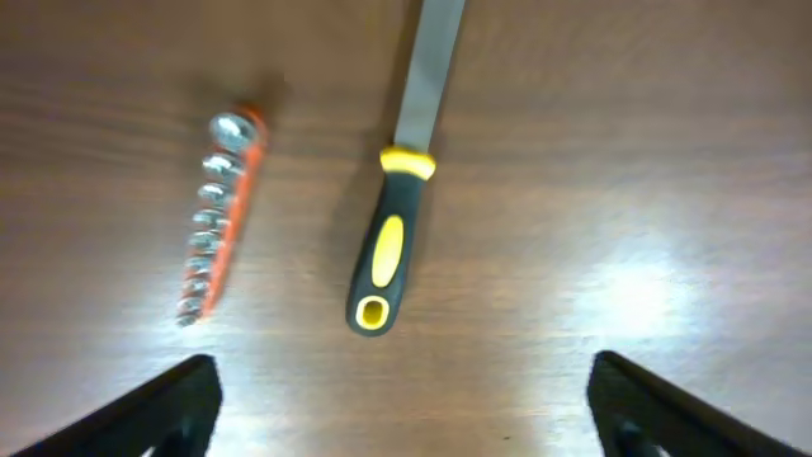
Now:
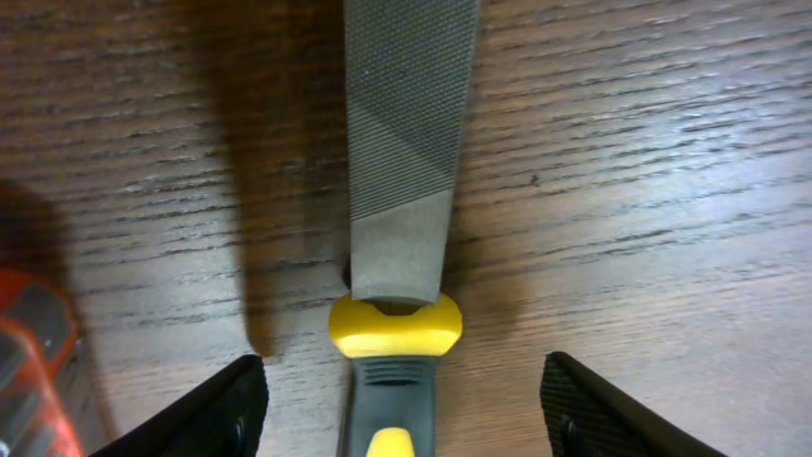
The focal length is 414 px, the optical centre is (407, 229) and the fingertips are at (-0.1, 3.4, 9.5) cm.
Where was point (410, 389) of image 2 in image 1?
[408, 193]
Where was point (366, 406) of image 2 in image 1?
[390, 199]
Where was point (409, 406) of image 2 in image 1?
[406, 203]
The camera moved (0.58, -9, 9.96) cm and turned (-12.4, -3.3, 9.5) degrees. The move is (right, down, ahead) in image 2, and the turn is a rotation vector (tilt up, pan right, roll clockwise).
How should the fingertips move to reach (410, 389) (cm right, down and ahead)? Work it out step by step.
In image 1: (408, 193)
Lens distortion: small
Corrected for the turn = (408, 193) rotated by (12.4, 3.3, -9.5) degrees = (419, 98)
Shift in y = 98 - 389 = -291 px
Pixels from centre = 98 - 229 = -131 px
Depth = (focal length · move down - pixels from centre · move ahead) / shift = (414 · (-9) - (-131) · 9.96) / (-291) = (-3726 - (-1304.76)) / (-291) = -2421.24 / (-291) = 8.3 cm
Right of the camera = (x - centre x) · depth / focal length = (410 - 407) · 8.3 / 414 = 0.1 cm
Down from the camera = (y - centre y) · depth / focal length = (389 - 229) · 8.3 / 414 = 3.2 cm
Offset = (right, down, depth) - fingertips = (0.1, 3.2, 8.3) - (-0.1, 3.4, 9.5) = (0.2, -0.2, -1.2) cm
Is that point where the fingertips would close? yes
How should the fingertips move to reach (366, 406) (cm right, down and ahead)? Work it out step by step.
In image 1: (390, 199)
Lens distortion: small
Corrected for the turn = (390, 199) rotated by (12.4, 3.3, -9.5) degrees = (401, 108)
Shift in y = 108 - 406 = -298 px
Pixels from centre = 108 - 229 = -121 px
Depth = (focal length · move down - pixels from centre · move ahead) / shift = (414 · (-9) - (-121) · 9.96) / (-298) = (-3726 - (-1205.16)) / (-298) = -2520.84 / (-298) = 8.5 cm
Right of the camera = (x - centre x) · depth / focal length = (366 - 407) · 8.5 / 414 = -0.8 cm
Down from the camera = (y - centre y) · depth / focal length = (406 - 229) · 8.5 / 414 = 3.6 cm
Offset = (right, down, depth) - fingertips = (-0.8, 3.6, 8.5) - (-0.1, 3.4, 9.5) = (-0.7, 0.2, -1.0) cm
Is that point where the fingertips would close? yes
